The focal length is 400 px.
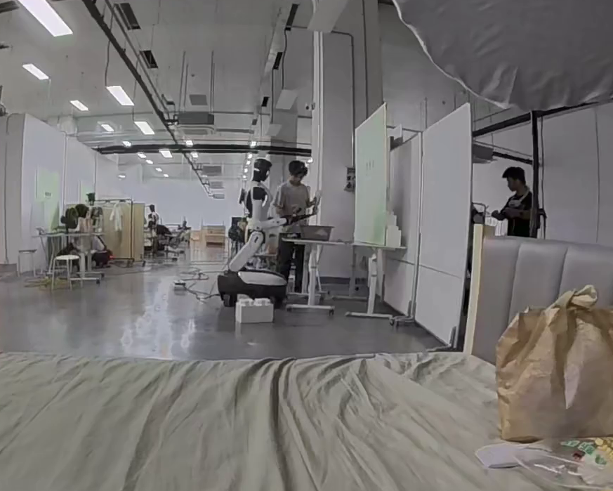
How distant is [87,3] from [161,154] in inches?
139.48

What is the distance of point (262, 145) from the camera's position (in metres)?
7.342

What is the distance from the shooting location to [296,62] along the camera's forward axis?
6898 mm

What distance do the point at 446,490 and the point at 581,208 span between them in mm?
8339

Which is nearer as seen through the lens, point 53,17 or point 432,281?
point 432,281

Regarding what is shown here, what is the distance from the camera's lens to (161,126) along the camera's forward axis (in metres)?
7.384

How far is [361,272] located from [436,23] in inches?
184.65

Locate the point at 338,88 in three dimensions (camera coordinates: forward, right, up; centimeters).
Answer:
(610.3, 55.5, 249.1)

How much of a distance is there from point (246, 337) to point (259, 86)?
5.933 metres

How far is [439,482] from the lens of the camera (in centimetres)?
48.0

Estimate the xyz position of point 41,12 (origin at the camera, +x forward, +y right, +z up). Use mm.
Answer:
(3447, -2824, 2858)

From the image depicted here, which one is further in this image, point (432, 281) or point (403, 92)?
point (403, 92)

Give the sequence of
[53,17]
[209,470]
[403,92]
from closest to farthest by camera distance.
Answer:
[209,470] < [53,17] < [403,92]

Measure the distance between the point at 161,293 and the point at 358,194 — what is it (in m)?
2.663

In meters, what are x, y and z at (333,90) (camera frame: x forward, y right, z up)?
(6.092, 0.487, 2.450)

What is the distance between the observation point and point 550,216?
7.643 meters

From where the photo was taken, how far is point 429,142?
3.376 meters

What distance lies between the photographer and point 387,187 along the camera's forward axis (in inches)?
153.35

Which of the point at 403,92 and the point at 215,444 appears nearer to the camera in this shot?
the point at 215,444

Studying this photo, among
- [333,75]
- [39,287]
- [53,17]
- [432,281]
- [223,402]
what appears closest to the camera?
[223,402]

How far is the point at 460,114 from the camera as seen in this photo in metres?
2.737

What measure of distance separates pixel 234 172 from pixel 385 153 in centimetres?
401.5

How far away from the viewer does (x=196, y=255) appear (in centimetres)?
680.9
